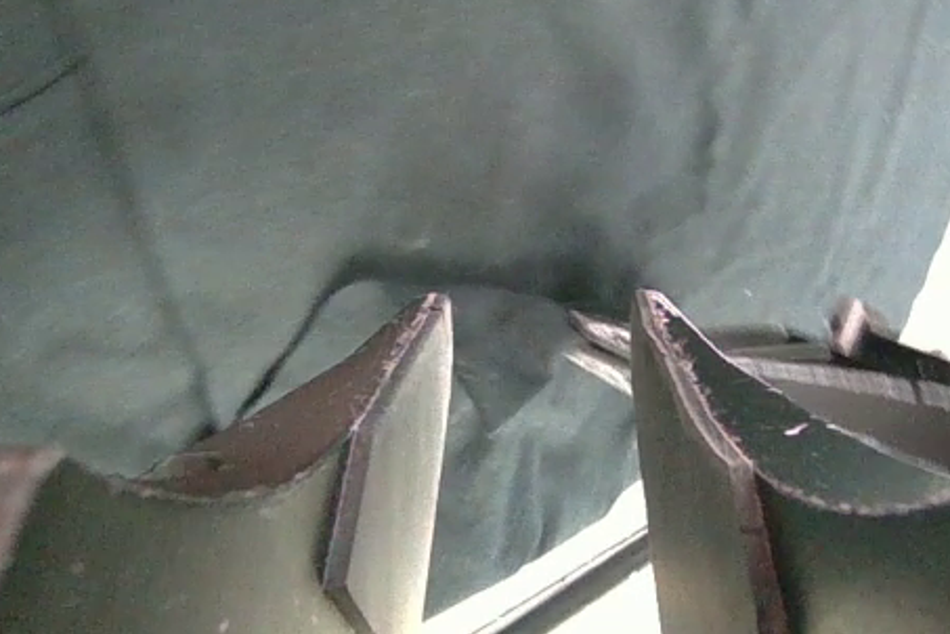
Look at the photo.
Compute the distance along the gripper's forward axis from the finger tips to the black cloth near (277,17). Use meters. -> 0.049 meters.
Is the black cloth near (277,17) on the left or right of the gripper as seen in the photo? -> Left.
